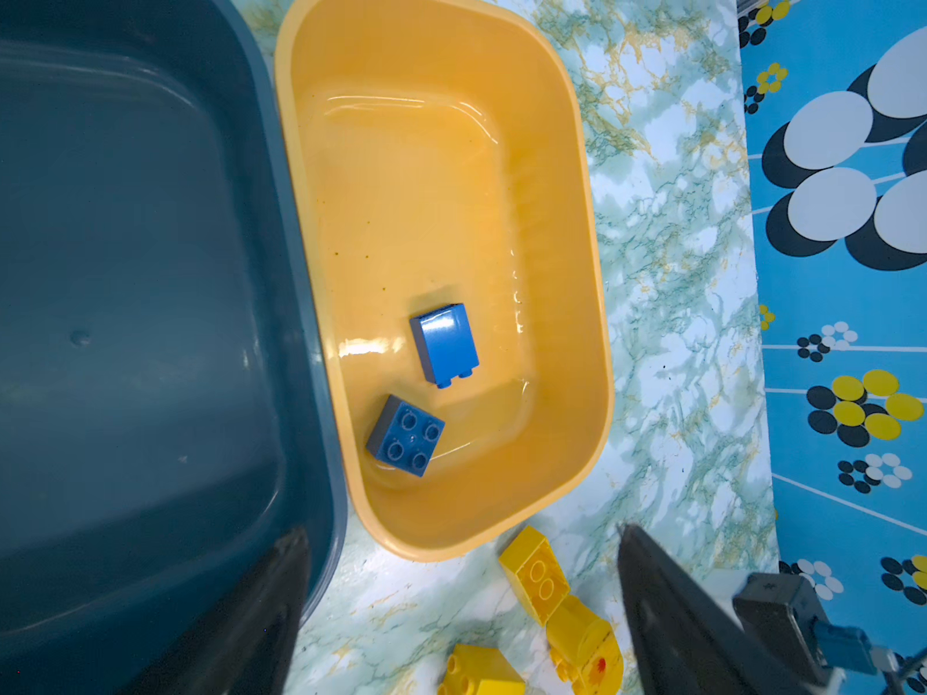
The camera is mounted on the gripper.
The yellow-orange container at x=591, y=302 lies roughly 6.8 inches from the fingertips.
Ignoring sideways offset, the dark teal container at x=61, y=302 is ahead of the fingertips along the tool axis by 3.4 inches.
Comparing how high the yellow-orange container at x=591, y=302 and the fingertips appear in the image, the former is higher.
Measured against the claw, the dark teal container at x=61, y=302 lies left.
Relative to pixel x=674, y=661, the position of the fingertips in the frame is higher.
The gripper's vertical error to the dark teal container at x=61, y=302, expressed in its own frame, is 0.9 inches up.
